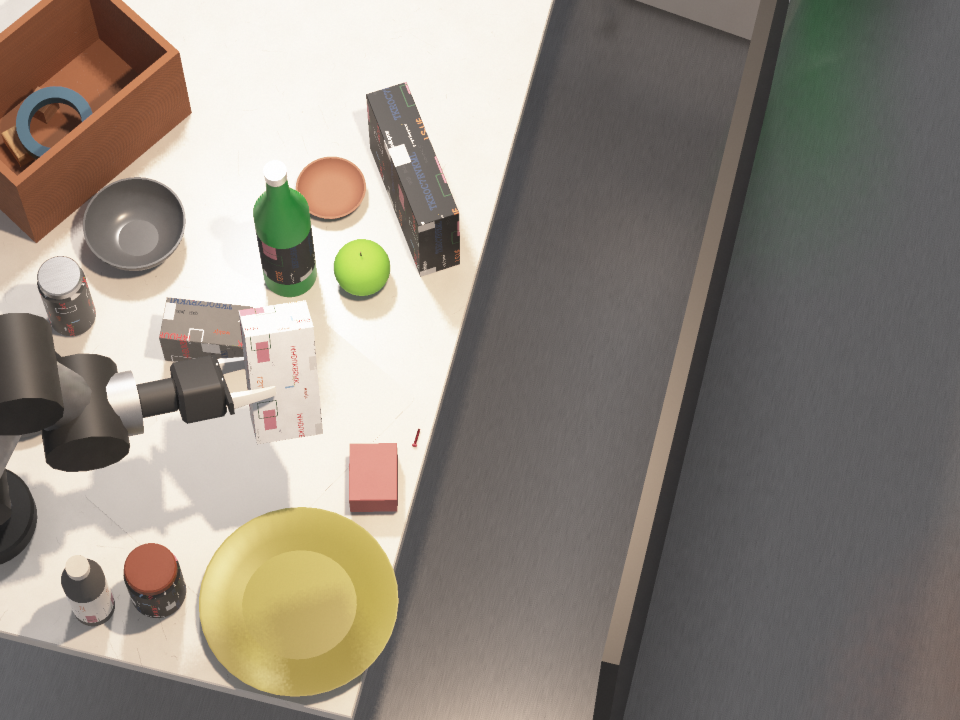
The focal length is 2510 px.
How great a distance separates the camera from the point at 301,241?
3.400 metres

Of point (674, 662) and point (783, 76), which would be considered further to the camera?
point (783, 76)

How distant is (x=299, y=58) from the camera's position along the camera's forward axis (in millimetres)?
3695

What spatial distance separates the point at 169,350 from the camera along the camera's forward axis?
11.347 feet

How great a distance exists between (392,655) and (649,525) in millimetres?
1525

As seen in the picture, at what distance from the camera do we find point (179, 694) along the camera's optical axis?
426.6 centimetres

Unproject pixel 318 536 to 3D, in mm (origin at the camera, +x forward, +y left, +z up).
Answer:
(3375, 217, -237)

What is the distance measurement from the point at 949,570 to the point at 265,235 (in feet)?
5.156

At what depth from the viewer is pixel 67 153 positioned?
11.347ft

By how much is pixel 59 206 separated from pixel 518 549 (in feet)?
3.911

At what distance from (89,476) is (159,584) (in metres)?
0.246

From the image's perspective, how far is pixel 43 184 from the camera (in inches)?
136.49

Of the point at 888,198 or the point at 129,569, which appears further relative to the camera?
the point at 888,198

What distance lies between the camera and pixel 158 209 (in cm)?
357.6

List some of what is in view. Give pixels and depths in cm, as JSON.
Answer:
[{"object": "jar", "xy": [154, 580], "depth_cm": 325.2}, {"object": "bottle", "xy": [284, 235], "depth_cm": 336.3}]

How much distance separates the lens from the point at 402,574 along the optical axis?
4.355 m

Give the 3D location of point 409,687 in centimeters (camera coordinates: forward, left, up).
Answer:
(427.1, 12.0, -55.6)

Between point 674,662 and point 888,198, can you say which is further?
point 888,198
